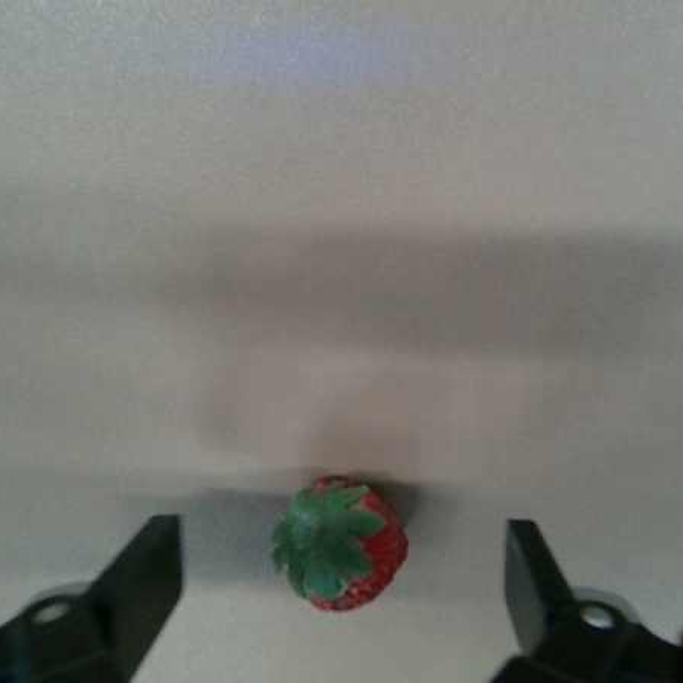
How big is the gap between the gripper tips and the strawberry? Give it in cm. Just the number.
2.2

